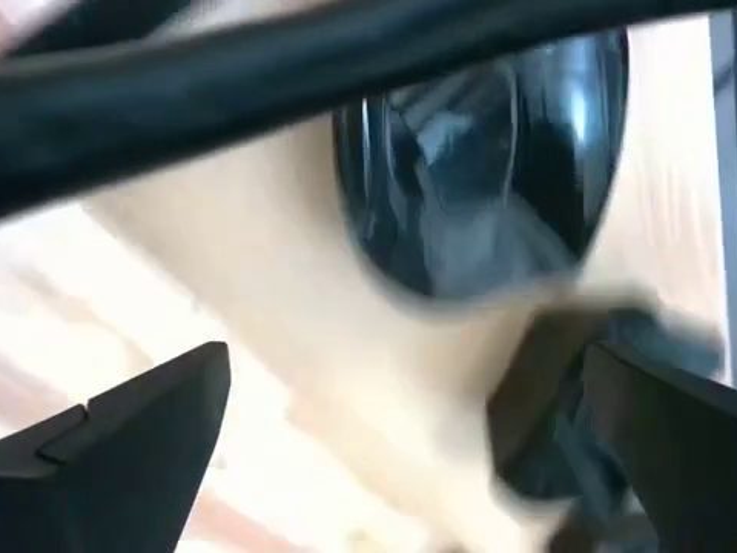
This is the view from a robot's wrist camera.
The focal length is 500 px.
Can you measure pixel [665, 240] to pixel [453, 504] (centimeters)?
about 15.0 centimeters
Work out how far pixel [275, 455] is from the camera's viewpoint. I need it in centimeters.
about 36.8 centimeters
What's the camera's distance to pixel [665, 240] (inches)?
about 8.4 inches
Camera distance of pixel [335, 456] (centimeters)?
about 39.6 centimeters
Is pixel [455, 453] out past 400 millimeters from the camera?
nope
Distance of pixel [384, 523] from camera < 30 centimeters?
nope
